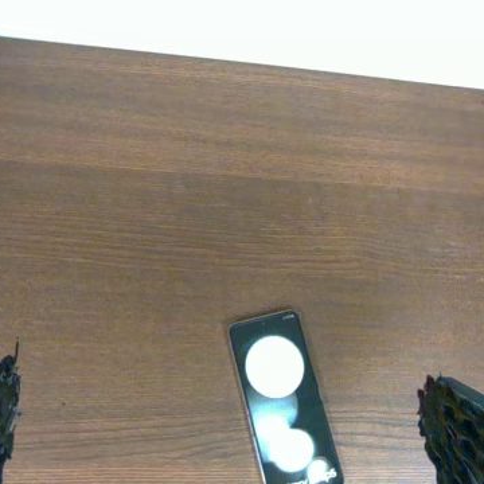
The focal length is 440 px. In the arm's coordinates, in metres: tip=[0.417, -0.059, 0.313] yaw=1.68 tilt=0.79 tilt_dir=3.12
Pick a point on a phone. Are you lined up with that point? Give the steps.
Phone: pixel (295, 442)
Going straight down, the gripper lands at: (177, 389)
Offset right in the image ≈ 0.108 m
Offset up in the image ≈ -0.045 m
Image right, in the arm's axes = (cos(yaw), sin(yaw)) = (cos(1.68), sin(1.68)) = (-0.109, 0.994)
Image up, in the arm's axes = (-sin(yaw), cos(yaw)) = (-0.994, -0.109)
Move = offset right × image right + offset up × image up = 0.108 × (-0.109, 0.994) + (-0.045) × (-0.994, -0.109) = (0.033, 0.112) m
New position = tip + move = (0.417, -0.059) + (0.033, 0.112) = (0.450, 0.053) m
Distance to move = √(0.033² + 0.112²) = 0.117 m
Lined up (within 0.02 m)? 0.117 ≥ 0.02, so no
